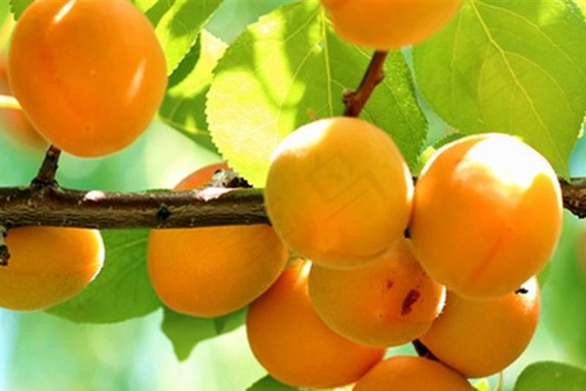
**To pick up the ripe orange apricot at pixel <485, 215>, how wide is it across?**
My estimate is 4 centimeters.

**Work out how far the ripe orange apricot at pixel <485, 215> is from the camera's viewpoint.**
The depth is 44 centimeters.

